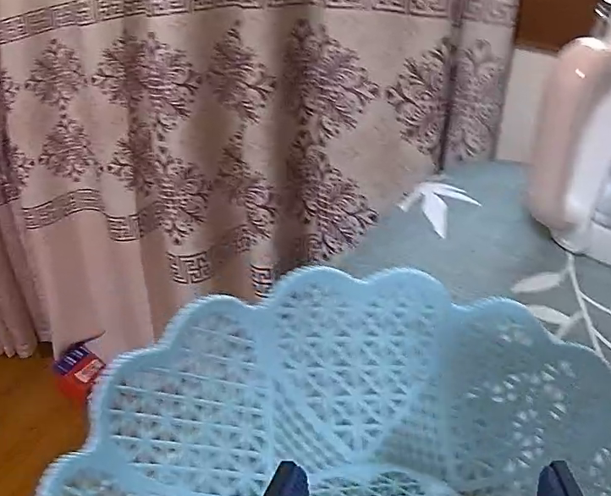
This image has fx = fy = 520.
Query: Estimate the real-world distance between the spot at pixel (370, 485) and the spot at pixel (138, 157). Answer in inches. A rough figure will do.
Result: 31 inches.
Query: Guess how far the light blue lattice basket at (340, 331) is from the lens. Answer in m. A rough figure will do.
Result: 0.20 metres.
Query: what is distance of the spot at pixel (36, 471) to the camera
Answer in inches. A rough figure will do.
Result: 40 inches.
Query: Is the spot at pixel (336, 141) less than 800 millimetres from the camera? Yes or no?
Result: Yes.
